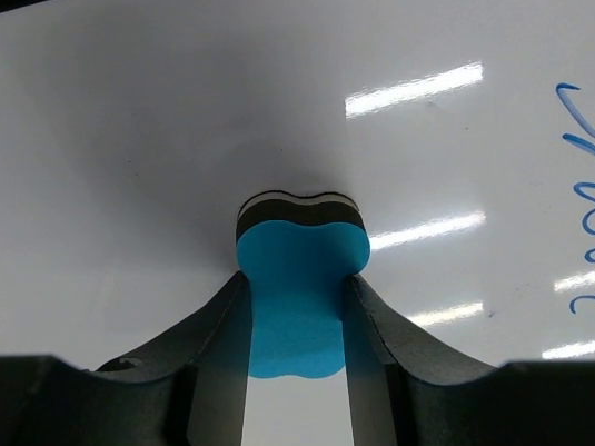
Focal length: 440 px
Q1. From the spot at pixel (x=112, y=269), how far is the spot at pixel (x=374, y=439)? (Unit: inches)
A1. 4.3 in

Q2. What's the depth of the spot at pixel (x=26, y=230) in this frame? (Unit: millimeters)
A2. 139 mm

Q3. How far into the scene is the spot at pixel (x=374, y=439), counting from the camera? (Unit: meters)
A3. 0.079 m

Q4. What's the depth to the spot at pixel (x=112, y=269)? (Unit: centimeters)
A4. 15.0 cm

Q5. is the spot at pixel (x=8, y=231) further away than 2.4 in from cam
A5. Yes

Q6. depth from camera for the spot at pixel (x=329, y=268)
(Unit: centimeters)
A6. 13.2 cm

